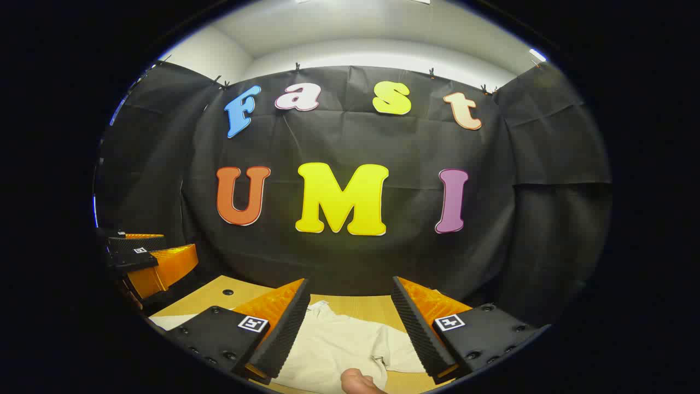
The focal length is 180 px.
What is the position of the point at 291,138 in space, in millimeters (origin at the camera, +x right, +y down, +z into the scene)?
(-278, -332, 735)

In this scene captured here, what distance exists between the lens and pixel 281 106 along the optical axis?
0.738 metres

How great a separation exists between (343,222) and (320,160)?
1.044ft

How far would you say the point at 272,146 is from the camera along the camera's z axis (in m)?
0.732

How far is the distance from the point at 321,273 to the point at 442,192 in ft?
2.248

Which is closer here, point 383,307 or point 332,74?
point 383,307

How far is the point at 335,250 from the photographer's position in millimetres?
721

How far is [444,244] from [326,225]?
0.547 m

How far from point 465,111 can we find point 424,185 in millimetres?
619

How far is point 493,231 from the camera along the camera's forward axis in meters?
0.683

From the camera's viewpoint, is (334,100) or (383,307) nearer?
(383,307)

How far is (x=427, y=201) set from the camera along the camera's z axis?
2.348 feet

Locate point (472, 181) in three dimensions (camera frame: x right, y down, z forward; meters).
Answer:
(0.592, -0.110, 0.709)

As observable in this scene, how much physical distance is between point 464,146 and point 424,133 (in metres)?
0.232

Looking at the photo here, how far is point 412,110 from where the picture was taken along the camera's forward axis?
0.753 m

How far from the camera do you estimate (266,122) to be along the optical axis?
733 millimetres

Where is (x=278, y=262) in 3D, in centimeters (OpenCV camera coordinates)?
(-33.9, 32.2, 72.1)

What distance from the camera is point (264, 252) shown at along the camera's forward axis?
2.360ft

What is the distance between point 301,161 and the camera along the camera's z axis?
2.413 ft

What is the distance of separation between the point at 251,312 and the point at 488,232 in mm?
992
